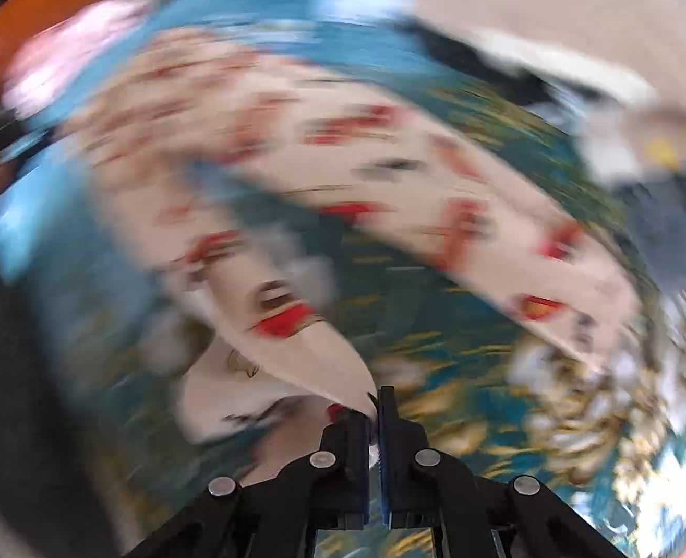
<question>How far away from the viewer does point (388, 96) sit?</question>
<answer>about 24.3 cm</answer>
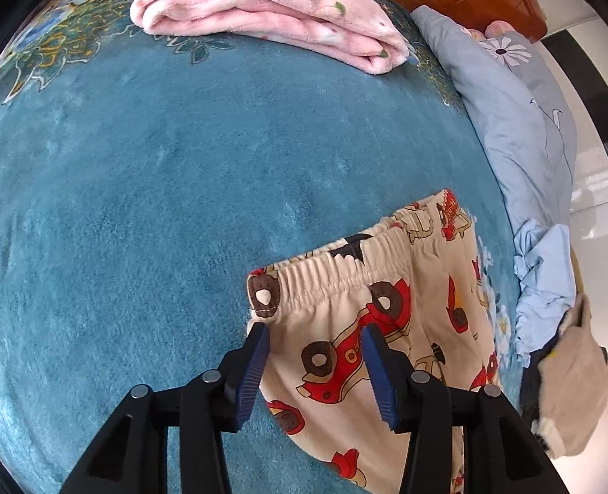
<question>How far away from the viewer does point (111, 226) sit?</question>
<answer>about 9.3 cm</answer>
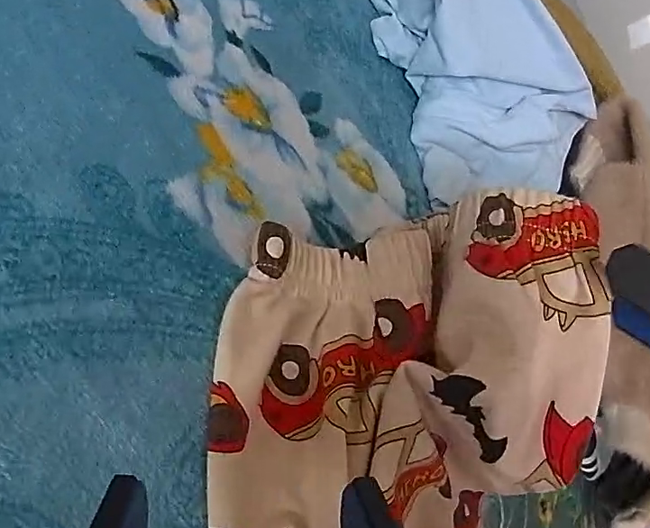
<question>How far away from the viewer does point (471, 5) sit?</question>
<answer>about 32.1 cm</answer>
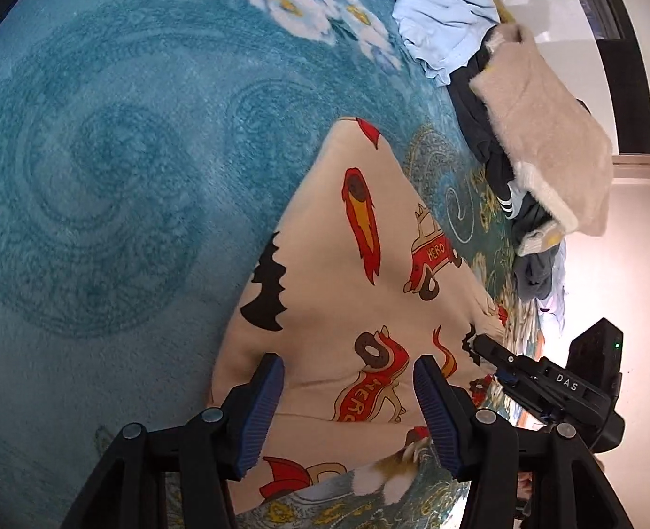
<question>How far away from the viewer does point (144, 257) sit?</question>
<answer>about 9.9 cm</answer>
